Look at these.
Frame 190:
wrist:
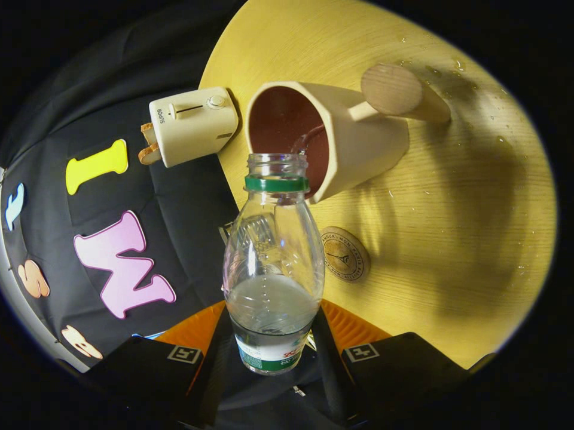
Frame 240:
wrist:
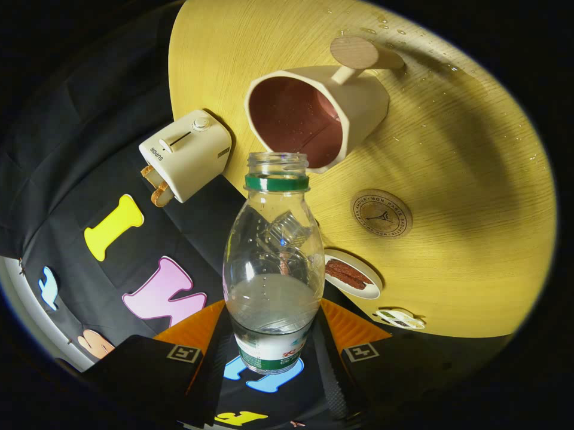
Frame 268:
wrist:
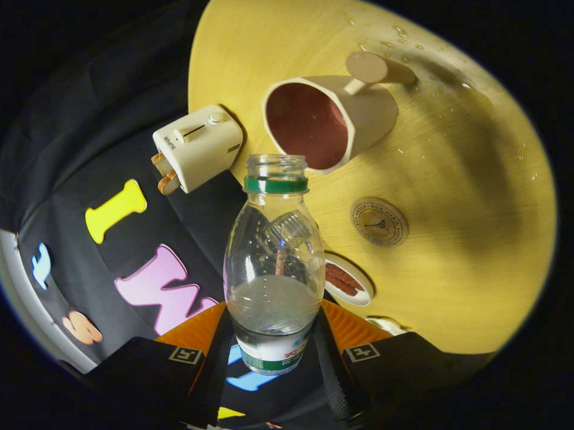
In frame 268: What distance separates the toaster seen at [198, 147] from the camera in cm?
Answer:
31.9
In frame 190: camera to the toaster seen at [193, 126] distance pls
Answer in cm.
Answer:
28.8
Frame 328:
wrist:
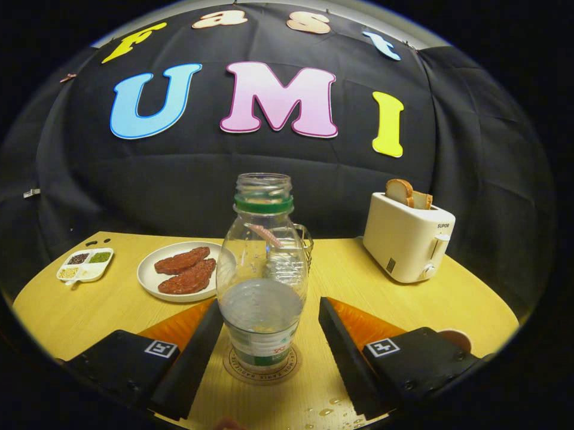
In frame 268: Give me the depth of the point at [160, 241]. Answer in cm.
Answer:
58.3
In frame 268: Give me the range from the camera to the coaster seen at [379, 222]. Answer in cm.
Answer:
29.3
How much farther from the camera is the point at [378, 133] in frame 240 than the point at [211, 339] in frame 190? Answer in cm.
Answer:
10.7
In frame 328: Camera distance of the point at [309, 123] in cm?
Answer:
54.5
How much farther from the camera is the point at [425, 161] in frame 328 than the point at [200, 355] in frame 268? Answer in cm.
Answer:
66.1
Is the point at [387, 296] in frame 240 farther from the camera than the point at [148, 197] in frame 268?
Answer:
no
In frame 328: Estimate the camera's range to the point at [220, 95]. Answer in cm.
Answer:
44.7
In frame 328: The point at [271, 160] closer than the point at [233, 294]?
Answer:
no
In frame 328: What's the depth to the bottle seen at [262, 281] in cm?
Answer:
10.1
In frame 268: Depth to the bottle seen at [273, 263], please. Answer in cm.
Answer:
9.1
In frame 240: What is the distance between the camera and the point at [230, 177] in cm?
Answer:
60.3
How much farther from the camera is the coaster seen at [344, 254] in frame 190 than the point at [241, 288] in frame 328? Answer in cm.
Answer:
17.6
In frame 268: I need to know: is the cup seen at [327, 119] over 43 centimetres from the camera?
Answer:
no
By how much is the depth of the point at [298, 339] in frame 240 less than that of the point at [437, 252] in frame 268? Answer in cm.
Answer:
12.7
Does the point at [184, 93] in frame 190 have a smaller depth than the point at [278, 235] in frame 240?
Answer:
no
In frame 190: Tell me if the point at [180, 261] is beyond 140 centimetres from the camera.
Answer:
no
